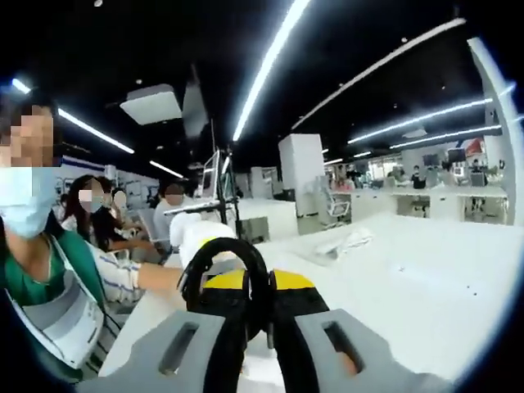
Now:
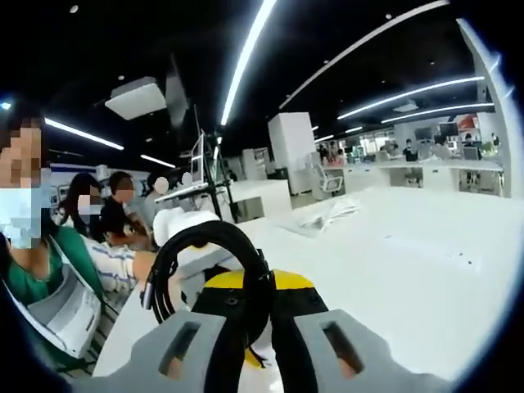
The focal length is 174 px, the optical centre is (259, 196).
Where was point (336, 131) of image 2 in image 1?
[346, 155]
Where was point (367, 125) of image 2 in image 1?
[376, 150]
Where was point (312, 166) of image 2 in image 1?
[320, 189]
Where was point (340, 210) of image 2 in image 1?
[354, 240]
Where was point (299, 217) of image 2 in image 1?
[313, 245]
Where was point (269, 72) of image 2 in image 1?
[285, 92]
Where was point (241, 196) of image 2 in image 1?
[248, 215]
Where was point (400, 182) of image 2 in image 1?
[406, 209]
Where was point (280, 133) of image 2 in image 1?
[290, 154]
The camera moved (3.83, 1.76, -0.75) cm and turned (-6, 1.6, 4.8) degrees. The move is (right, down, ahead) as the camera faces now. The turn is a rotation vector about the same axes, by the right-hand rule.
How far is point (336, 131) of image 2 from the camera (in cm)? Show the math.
Match in image 1: (346, 155)
Lens distortion: too large to triangulate
Estimated depth ≈ 492.7 cm
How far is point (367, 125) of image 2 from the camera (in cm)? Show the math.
Match in image 1: (376, 150)
Lens distortion: too large to triangulate
Estimated depth ≈ 430.1 cm
